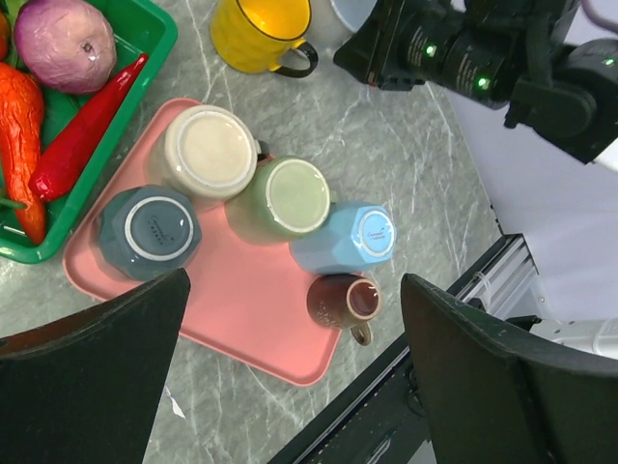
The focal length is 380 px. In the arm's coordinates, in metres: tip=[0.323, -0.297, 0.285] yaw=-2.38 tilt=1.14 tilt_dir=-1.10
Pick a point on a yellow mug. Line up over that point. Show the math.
Yellow mug: pixel (254, 33)
Where the gripper would land: (156, 290)
Gap right in the picture ≈ 0.053 m
Gap up in the picture ≈ 0.252 m
Picture right, in the arm's axes = (cos(yaw), sin(yaw)) = (cos(-2.38), sin(-2.38)) = (-0.724, -0.690)
Picture up, in the arm's axes = (-sin(yaw), cos(yaw)) = (0.690, -0.724)
Move = gap right × picture right + gap up × picture up = 0.053 × (-0.724, -0.690) + 0.252 × (0.690, -0.724) = (0.136, -0.219) m
Goal = tip + move = (0.323, -0.297) + (0.136, -0.219) = (0.459, -0.516) m
Distance to move = √(0.136² + (-0.219)²) = 0.258 m
Lined up before moving (within 0.02 m)? 0.258 ≥ 0.02, so no
